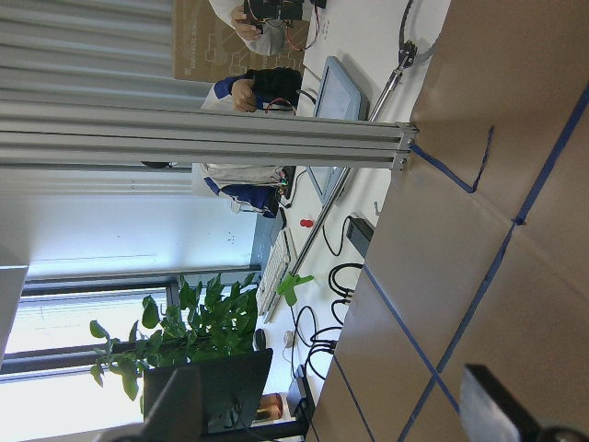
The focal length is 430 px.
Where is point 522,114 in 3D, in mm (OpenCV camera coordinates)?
(236, -111, 446)

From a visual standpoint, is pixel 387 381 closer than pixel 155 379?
Yes

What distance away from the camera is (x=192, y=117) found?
1.647 feet

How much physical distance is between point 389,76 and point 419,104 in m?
0.235

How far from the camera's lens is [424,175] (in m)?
0.600

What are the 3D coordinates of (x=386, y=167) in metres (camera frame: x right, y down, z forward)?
(0.132, -0.079, 0.624)

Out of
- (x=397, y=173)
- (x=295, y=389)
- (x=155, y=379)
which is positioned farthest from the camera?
(x=295, y=389)

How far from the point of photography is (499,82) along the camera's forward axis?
1.554 feet

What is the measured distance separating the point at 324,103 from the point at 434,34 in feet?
1.199

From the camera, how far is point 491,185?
1.596 ft

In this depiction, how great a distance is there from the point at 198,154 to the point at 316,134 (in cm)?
15.4

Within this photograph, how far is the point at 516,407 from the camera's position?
4.52 inches

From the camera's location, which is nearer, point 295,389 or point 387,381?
point 387,381

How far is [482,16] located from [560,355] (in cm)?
37.9

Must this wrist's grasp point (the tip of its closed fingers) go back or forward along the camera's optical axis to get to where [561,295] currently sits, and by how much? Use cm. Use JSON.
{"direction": "forward", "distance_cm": 24.8}

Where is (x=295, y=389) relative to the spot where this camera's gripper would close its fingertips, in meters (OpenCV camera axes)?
(-0.013, 0.440, 1.107)

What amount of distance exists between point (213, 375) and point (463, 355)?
2.303 feet

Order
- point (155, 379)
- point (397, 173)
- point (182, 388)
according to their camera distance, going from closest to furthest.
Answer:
point (182, 388), point (397, 173), point (155, 379)

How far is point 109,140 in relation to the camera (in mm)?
482

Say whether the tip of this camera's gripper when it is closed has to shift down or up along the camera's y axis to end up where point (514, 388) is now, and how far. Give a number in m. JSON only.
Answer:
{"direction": "down", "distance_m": 0.123}

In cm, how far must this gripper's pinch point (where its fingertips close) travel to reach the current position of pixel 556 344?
35.6

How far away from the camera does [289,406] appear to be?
1329mm

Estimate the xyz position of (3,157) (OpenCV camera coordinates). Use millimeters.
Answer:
(-317, -68, 460)

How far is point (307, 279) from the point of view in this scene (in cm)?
118.2

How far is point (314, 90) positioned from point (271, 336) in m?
0.881

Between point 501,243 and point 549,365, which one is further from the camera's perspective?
point 501,243

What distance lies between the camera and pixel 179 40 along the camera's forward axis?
267.6 cm
